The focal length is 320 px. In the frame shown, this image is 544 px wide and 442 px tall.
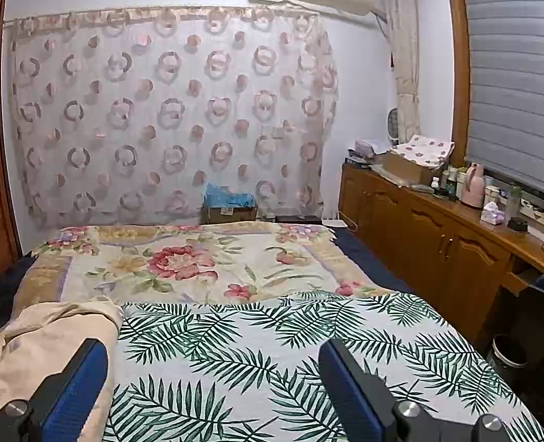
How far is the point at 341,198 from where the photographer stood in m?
2.485

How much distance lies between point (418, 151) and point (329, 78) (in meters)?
0.795

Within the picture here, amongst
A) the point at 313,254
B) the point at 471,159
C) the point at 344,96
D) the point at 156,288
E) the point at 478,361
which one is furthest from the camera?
the point at 344,96

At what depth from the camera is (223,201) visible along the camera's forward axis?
206.6 centimetres

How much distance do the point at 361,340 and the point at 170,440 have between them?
289mm

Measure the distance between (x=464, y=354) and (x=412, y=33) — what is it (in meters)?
2.259

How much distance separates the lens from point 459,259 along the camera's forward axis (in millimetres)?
1404

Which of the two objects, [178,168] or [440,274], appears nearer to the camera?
[440,274]

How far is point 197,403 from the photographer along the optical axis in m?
0.289

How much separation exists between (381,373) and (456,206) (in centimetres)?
155.4

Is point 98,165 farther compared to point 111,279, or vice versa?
point 98,165

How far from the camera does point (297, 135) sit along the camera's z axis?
2201 mm

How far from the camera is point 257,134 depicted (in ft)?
6.972

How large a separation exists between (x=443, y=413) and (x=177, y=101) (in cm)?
203.8

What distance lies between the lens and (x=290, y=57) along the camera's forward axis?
2.025m

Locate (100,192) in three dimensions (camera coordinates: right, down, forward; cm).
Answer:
(-109.7, -21.4, 188.0)

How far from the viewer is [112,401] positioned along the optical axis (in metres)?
0.267

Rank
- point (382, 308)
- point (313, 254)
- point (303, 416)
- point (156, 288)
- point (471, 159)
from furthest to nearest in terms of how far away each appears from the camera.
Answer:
point (471, 159)
point (313, 254)
point (156, 288)
point (382, 308)
point (303, 416)

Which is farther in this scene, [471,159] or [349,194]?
[349,194]

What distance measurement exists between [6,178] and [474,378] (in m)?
1.480

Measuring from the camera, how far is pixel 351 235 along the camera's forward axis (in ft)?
5.371

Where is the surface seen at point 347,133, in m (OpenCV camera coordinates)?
(0.588, -0.670, 2.343)

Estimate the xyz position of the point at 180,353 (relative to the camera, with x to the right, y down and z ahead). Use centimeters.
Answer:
(-11.0, 16.2, 36.0)
